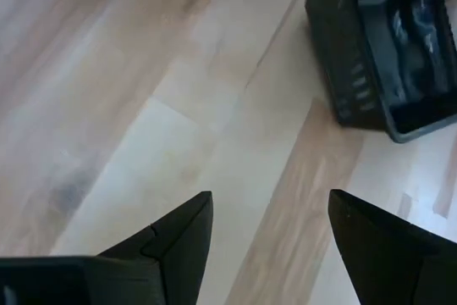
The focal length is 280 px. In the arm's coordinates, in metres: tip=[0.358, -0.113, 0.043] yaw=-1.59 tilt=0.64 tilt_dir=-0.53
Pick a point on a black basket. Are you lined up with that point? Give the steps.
Black basket: at (409, 85)
Going straight down, the gripper lands at: (234, 205)
Gap right in the image ≈ 0.124 m
Gap up in the image ≈ 0.083 m
Image right, in the arm's axes = (cos(yaw), sin(yaw)) = (cos(-1.59), sin(-1.59)) = (-0.019, -1.000)
Image up, in the arm's axes = (-sin(yaw), cos(yaw)) = (1.000, -0.019)
Move = gap right × image right + gap up × image up = 0.124 × (-0.019, -1.000) + 0.083 × (1.000, -0.019) = (0.081, -0.126) m
Target = tip + move = (0.358, -0.113) + (0.081, -0.126) = (0.439, -0.239) m
Distance to move = √(0.081² + (-0.126)²) = 0.150 m
Lined up (within 0.02 m)? 0.150 ≥ 0.02, so no
